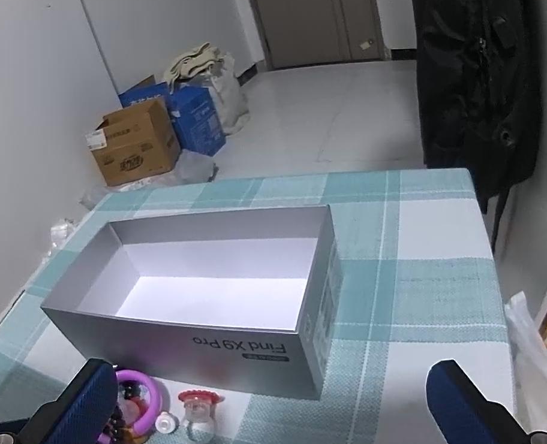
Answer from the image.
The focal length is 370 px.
* **pixel column 156, row 141 camera range:** 115.1 centimetres
* **which nearer pixel column 75, row 266 or the black backpack at column 474, row 48:** pixel column 75, row 266
* **Euclidean the black backpack at column 474, row 48–pixel column 419, row 439:** 40.4 centimetres
